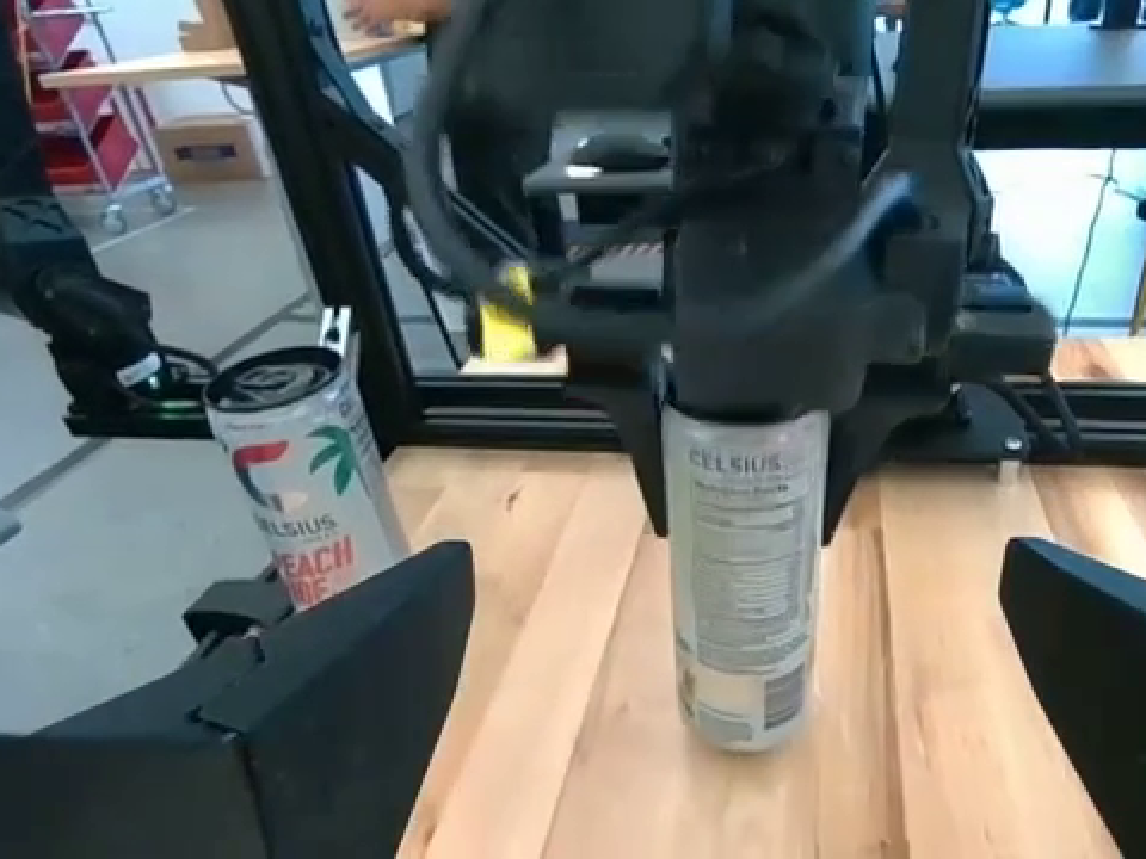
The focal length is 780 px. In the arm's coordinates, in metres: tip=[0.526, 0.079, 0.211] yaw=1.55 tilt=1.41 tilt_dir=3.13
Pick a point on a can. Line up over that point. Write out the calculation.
Can: at (741, 466)
Going straight down, the gripper lands: below the picture
Offset right in the picture ≈ 0.008 m
Offset up in the picture ≈ 0.125 m
Picture right, in the arm's axes = (cos(yaw), sin(yaw)) = (cos(1.55), sin(1.55)) = (0.021, 1.000)
Picture up, in the arm's axes = (-sin(yaw), cos(yaw)) = (-1.000, 0.021)
Move = offset right * picture right + offset up * picture up = 0.008 * (0.021, 1.000) + 0.125 * (-1.000, 0.021) = (-0.125, 0.011) m
New position = tip + move = (0.526, 0.079) + (-0.125, 0.011) = (0.401, 0.090) m
Length of the move = sqrt((-0.125)^2 + 0.011^2) = 0.125 m
Lined up before the move (within 0.02 m)? 0.125 >= 0.02, so no
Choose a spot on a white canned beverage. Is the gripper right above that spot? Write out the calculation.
White canned beverage: at (285, 402)
Going straight down, the gripper lands: below the picture
Offset right in the picture ≈ -0.166 m
Offset up in the picture ≈ 0.185 m
Picture right, in the arm's axes = (cos(yaw), sin(yaw)) = (cos(1.55), sin(1.55)) = (0.021, 1.000)
Picture up, in the arm's axes = (-sin(yaw), cos(yaw)) = (-1.000, 0.021)
Move = offset right * picture right + offset up * picture up = -0.166 * (0.021, 1.000) + 0.185 * (-1.000, 0.021) = (-0.188, -0.162) m
New position = tip + move = (0.526, 0.079) + (-0.188, -0.162) = (0.338, -0.083) m
Length of the move = sqrt((-0.188)^2 + (-0.162)^2) = 0.248 m
Lined up (within 0.02 m)? 0.248 >= 0.02, so no
